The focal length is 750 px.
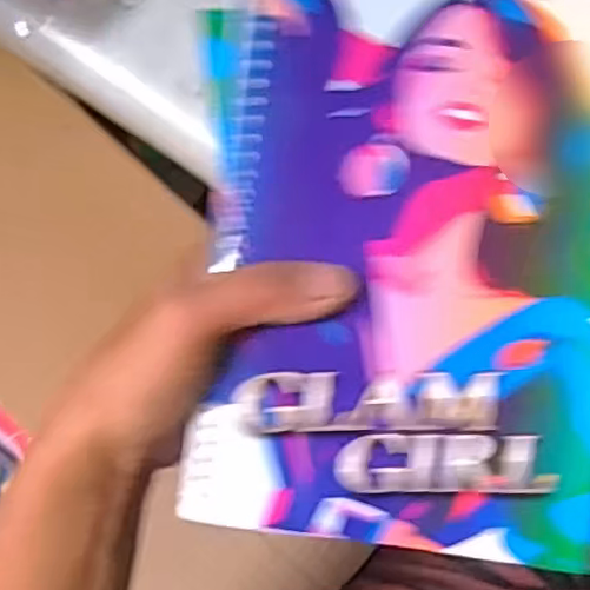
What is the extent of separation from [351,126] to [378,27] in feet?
0.114

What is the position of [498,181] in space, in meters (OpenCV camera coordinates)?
(0.071, -0.040, 0.258)

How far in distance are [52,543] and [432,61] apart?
217 mm

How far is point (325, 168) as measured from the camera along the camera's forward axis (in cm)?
26.7

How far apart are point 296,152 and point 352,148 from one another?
0.78 inches

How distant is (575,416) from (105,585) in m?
0.186

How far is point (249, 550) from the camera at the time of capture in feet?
1.570

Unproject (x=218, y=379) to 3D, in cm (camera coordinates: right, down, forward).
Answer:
(-2.6, 3.0, 27.1)

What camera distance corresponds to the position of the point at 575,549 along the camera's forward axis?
253mm

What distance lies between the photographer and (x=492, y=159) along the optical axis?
0.852ft

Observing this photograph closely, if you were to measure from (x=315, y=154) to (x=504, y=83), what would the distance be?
0.231 ft

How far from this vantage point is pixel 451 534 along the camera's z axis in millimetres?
261

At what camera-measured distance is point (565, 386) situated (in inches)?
9.95

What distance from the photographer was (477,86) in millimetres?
261

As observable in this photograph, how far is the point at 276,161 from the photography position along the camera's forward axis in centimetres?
26.9

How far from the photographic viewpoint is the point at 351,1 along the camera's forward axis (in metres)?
0.264

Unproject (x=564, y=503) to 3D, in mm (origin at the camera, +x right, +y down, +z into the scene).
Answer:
(95, 73, 252)

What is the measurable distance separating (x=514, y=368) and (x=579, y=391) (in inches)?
0.95
